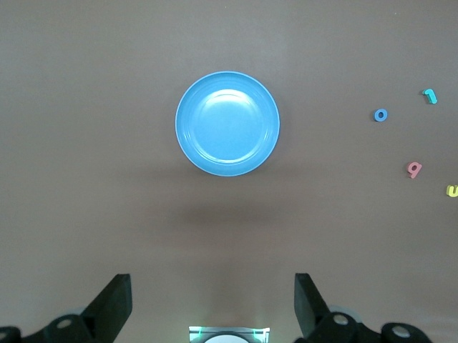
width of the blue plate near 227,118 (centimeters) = 19.6
